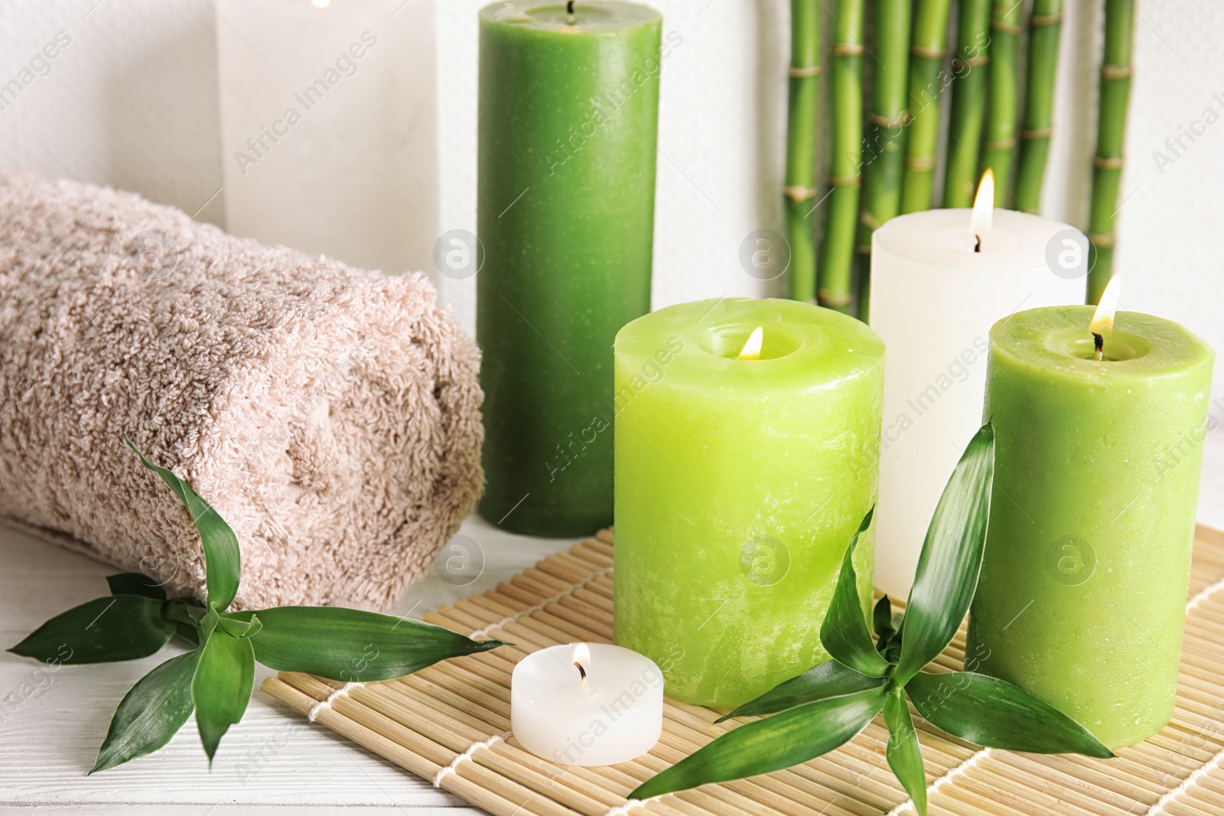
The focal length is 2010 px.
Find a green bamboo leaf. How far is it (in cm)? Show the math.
Position in the image: (353, 642)
Opposite edges: (226, 617), (502, 644)
Size in the image = √((502 − 226)² + (644 − 617)²) = 277 px
True size ≈ 7.3 cm
Distance = focal length × true size ÷ size in the image = 2010 × 7.3 ÷ 277 = 53.0 cm
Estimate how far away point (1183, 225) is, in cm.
70.6
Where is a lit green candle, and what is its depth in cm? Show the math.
Position in the image: (1091, 512)
Opposite edges: (1083, 724), (1091, 310)
Size in the image = √((1091 − 1083)² + (724 − 310)²) = 414 px
True size ≈ 10.3 cm
Distance = focal length × true size ÷ size in the image = 2010 × 10.3 ÷ 414 = 50.0 cm
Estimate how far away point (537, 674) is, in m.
0.518
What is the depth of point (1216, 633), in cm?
56.9
